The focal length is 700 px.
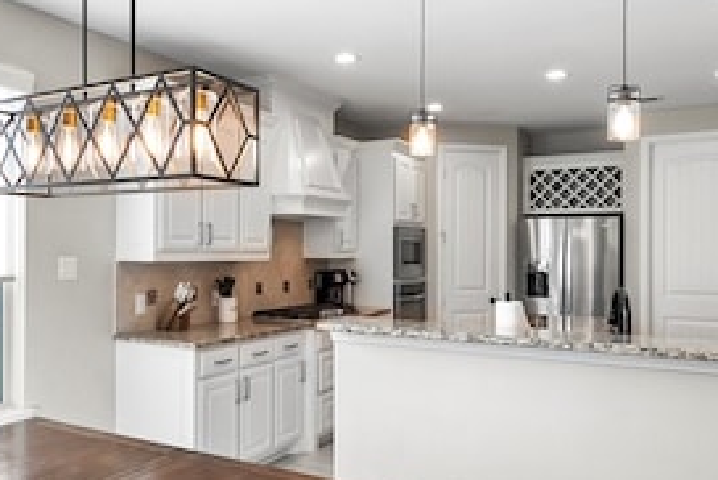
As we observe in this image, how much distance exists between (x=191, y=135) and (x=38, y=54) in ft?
7.54

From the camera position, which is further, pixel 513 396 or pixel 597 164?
pixel 597 164

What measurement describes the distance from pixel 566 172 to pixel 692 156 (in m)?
1.02

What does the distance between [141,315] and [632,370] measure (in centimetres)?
270

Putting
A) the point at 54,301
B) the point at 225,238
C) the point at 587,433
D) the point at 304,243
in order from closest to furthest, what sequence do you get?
1. the point at 587,433
2. the point at 54,301
3. the point at 225,238
4. the point at 304,243

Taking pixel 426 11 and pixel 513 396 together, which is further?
pixel 426 11

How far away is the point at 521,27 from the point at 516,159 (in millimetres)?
2985

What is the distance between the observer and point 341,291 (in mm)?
5969

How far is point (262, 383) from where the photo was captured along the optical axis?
4352mm

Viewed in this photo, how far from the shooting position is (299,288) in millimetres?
5803

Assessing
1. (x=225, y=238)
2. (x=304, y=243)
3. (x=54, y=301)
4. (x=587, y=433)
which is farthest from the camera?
(x=304, y=243)

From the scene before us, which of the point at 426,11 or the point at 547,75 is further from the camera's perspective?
the point at 547,75

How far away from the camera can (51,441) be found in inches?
86.4

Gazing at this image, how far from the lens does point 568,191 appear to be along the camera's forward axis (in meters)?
6.80

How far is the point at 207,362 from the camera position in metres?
3.82

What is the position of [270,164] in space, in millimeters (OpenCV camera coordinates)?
(-640, -515, 4841)

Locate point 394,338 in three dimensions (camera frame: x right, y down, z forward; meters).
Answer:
(0.12, 0.41, 2.93)

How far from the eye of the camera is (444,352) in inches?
114

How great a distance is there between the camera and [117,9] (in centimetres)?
339

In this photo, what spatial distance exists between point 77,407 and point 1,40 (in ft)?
6.23

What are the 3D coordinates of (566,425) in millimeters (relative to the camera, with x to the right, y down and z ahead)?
(728, 681, 2690)

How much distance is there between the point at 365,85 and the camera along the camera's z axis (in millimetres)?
5105

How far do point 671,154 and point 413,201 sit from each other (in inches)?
83.9
